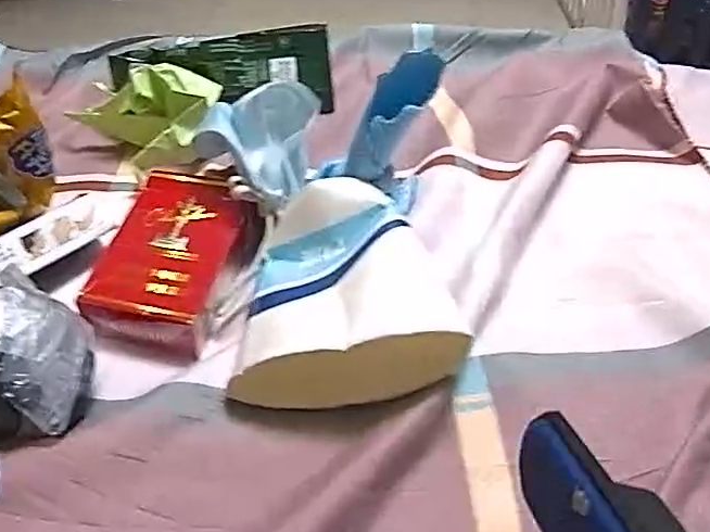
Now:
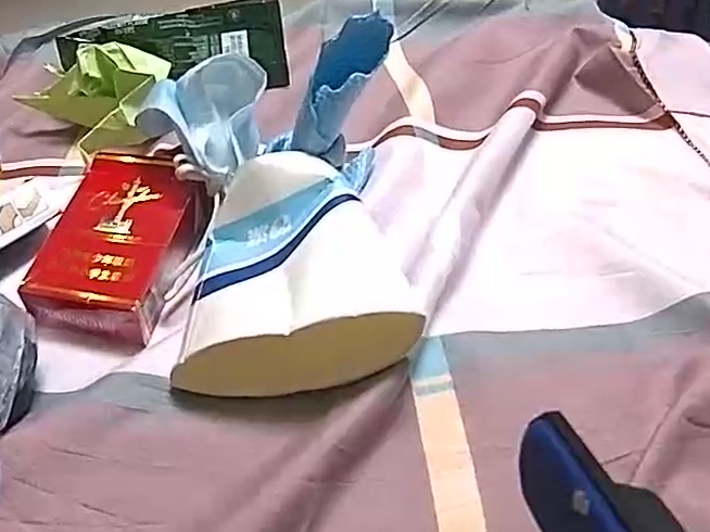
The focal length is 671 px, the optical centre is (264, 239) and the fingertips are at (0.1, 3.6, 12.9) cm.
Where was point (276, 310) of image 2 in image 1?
[332, 327]
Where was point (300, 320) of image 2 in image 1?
[355, 337]
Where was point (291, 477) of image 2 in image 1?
[341, 485]
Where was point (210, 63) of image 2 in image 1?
[266, 89]
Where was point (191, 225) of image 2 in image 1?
[244, 244]
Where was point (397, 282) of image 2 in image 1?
[446, 304]
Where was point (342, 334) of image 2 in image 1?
[392, 352]
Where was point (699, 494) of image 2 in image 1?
out of view
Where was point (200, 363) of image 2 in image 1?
[256, 375]
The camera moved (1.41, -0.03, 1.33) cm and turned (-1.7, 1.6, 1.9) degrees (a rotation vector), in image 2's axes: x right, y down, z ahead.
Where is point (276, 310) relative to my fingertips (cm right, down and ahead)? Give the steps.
Match in image 1: (332, 327)
Lens distortion: small
Corrected for the turn = (332, 327) rotated by (1.7, -1.6, -1.9) degrees = (315, 305)
Disparity in x = 315 - 276 = 39 px
Pixels from centre = 315 - 264 = 51 px
Depth = (focal length · move right - pixels from centre · move ahead) / disparity = (671 · 1.41 - 51 · 1.33) / 39 = (946.11 - 67.83) / 39 = 878.28 / 39 = 22.5 cm
Right of the camera = (x - centre x) · depth / focal length = (276 - 264) · 22.5 / 671 = 0.4 cm
Down from the camera = (y - centre y) · depth / focal length = (310 - 239) · 22.5 / 671 = 2.4 cm
From the fingertips = (right, down, depth) - fingertips = (0.4, 2.4, 22.5) - (0.1, 3.6, 12.9) = (0.3, -1.2, 9.6) cm
Would closing now pinch that exact spot? no
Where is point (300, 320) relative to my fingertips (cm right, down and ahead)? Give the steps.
Match in image 1: (355, 337)
Lens distortion: small
Corrected for the turn = (355, 337) rotated by (1.7, -1.6, -1.9) degrees = (339, 314)
Disparity in x = 339 - 300 = 39 px
Pixels from centre = 339 - 264 = 75 px
Depth = (focal length · move right - pixels from centre · move ahead) / disparity = (671 · 1.41 - 75 · 1.33) / 39 = (946.11 - 99.75) / 39 = 846.36 / 39 = 21.7 cm
Right of the camera = (x - centre x) · depth / focal length = (300 - 264) · 21.7 / 671 = 1.2 cm
Down from the camera = (y - centre y) · depth / focal length = (320 - 239) · 21.7 / 671 = 2.6 cm
From the fingertips = (right, down, depth) - fingertips = (1.2, 2.6, 21.7) - (0.1, 3.6, 12.9) = (1.1, -1.0, 8.8) cm
Would closing now pinch that exact spot? no
